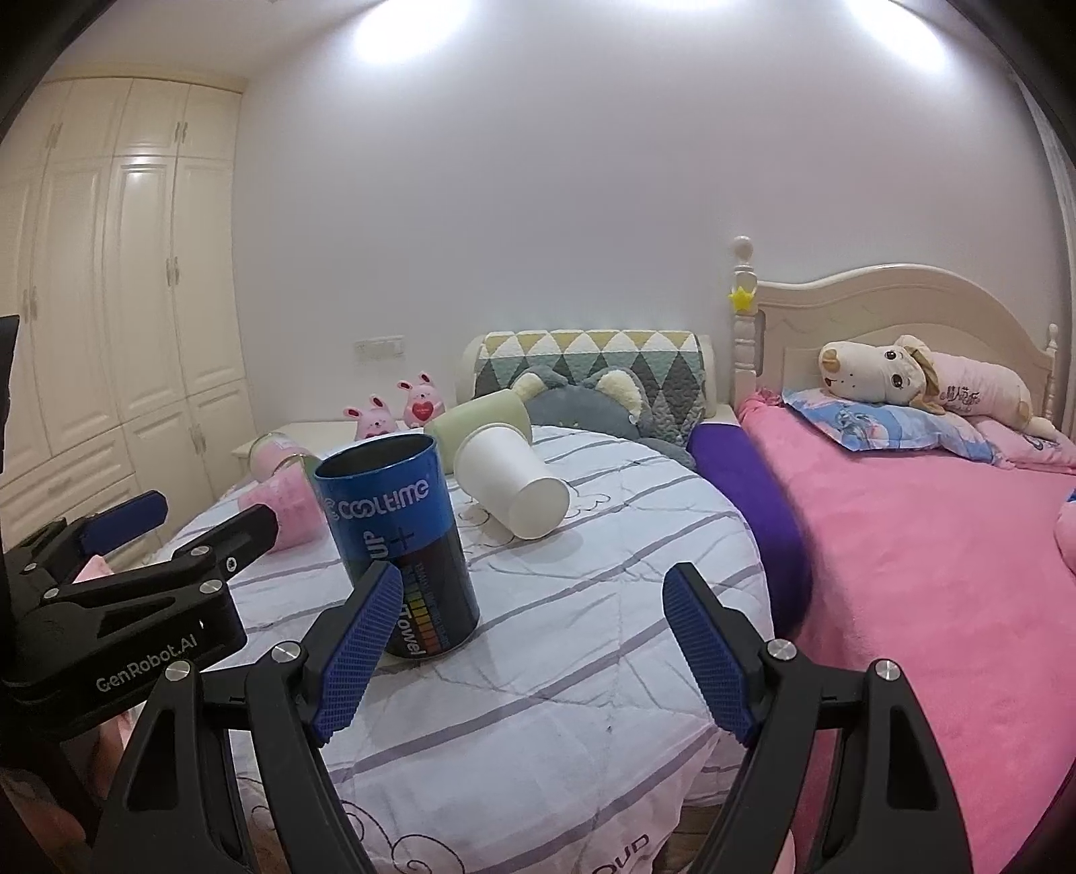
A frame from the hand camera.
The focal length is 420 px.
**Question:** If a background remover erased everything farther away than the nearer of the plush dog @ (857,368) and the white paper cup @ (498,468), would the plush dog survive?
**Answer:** no

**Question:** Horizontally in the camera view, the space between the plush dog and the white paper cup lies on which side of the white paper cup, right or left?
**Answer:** right

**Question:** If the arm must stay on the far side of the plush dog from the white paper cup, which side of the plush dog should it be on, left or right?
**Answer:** right

